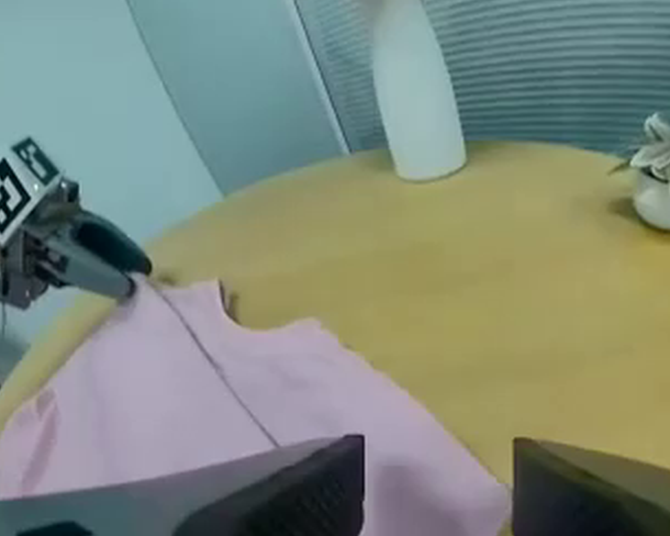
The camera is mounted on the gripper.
- Depth-wise, which is further back, the point at x=176, y=130 or the point at x=405, y=282?
- The point at x=176, y=130
- how far away is the point at x=266, y=251 from the point at x=231, y=80
- ~48.6 in
- What's the distance from my viewpoint to the point at x=411, y=126?
- ~13.9 in
